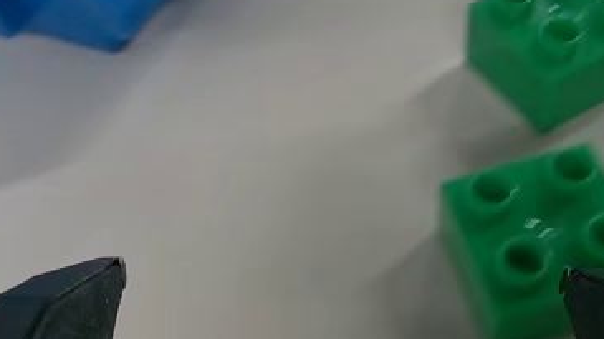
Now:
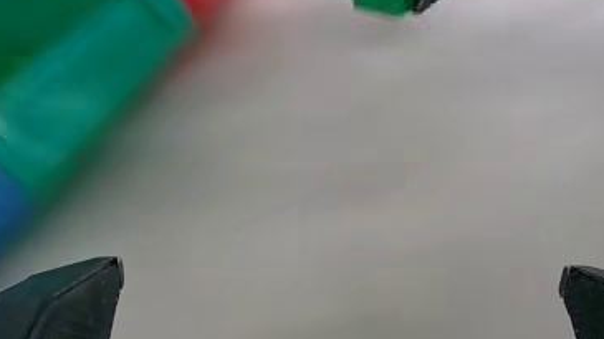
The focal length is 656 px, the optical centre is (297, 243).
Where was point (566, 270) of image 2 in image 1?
on the gripper
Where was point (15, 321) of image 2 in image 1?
on the gripper
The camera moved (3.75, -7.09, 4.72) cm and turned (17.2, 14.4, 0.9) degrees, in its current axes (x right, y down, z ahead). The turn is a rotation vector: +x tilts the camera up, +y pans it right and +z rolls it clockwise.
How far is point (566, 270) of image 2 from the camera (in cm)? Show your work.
In image 1: it moves with the camera, so can't triangulate
Estimated depth ~ 10.5 cm
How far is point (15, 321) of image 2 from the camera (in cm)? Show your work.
In image 1: it moves with the camera, so can't triangulate
Estimated depth ~ 7.1 cm
